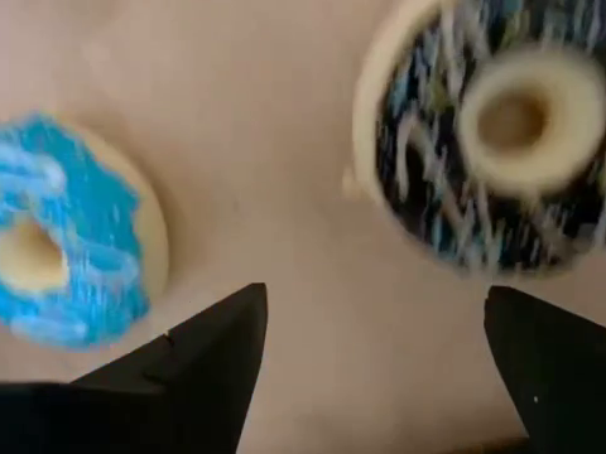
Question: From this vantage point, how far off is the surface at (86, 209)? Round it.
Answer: around 14cm

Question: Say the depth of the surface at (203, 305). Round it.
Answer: around 18cm

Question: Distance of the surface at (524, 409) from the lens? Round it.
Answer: around 8cm

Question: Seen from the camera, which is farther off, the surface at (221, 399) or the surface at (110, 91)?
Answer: the surface at (110, 91)

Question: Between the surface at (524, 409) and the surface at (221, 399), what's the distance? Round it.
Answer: around 6cm

